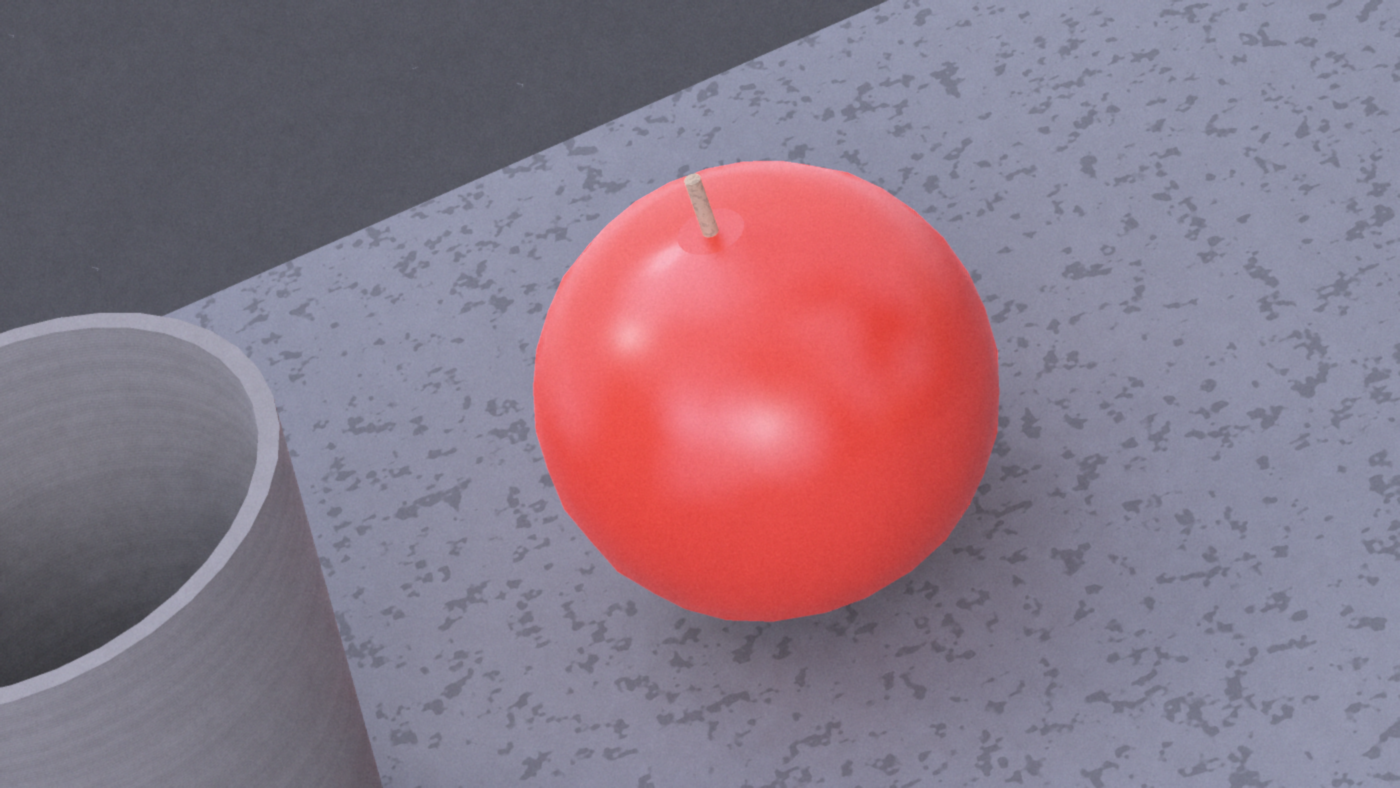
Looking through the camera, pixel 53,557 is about 0.573 m away.
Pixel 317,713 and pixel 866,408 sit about 0.089 m from each other.
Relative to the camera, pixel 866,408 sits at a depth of 0.558 m.
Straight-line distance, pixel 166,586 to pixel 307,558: 0.053 m.
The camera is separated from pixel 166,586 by 0.579 m.
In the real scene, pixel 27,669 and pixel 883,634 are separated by 0.128 m, point to point.
